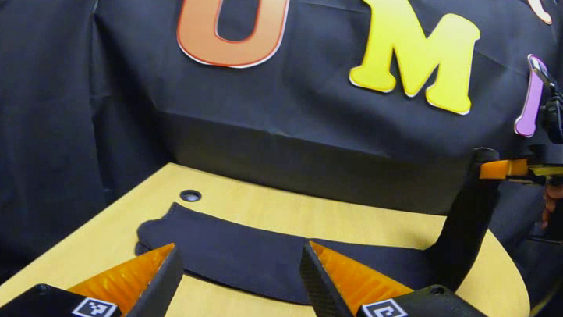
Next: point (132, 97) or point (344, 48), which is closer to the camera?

point (344, 48)

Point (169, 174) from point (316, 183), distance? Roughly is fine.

around 405 mm

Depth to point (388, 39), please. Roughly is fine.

around 480 mm

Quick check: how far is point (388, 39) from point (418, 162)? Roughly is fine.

around 349 mm

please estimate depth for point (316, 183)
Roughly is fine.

around 662 mm

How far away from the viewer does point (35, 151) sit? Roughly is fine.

around 420 mm

